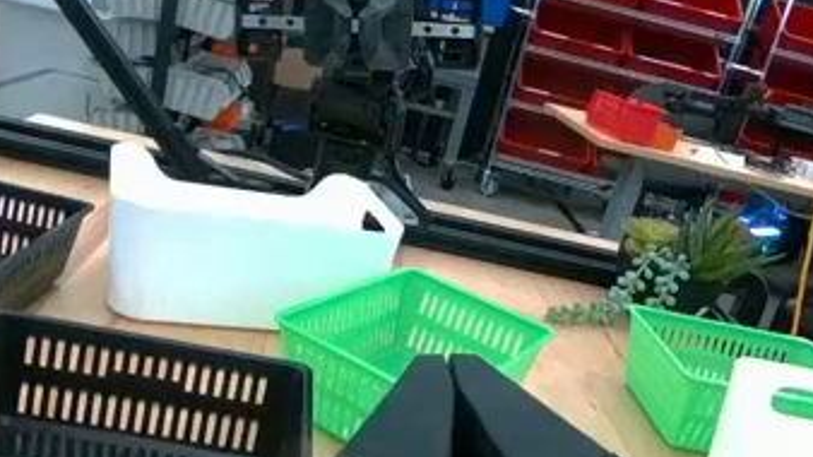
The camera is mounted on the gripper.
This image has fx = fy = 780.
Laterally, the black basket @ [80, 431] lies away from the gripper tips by 0.151 metres left.
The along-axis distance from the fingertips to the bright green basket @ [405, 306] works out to 0.384 metres.
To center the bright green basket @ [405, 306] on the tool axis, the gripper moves 0.010 metres right and 0.164 metres down.
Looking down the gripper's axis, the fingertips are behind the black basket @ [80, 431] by 0.221 metres.
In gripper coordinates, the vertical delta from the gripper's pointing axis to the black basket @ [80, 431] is 0.155 metres down.
